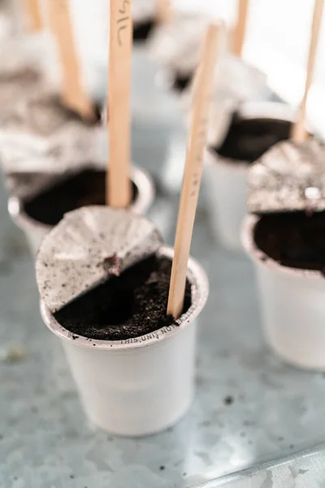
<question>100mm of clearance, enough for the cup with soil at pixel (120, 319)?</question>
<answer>Yes</answer>
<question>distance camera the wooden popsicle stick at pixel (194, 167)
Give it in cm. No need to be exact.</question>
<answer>About 25cm</answer>
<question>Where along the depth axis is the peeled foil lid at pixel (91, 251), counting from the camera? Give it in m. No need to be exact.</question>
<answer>About 0.29m</answer>
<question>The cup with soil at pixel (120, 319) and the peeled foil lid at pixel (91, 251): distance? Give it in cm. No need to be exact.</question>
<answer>About 2cm</answer>
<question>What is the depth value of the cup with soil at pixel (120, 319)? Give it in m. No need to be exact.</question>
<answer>About 0.29m</answer>
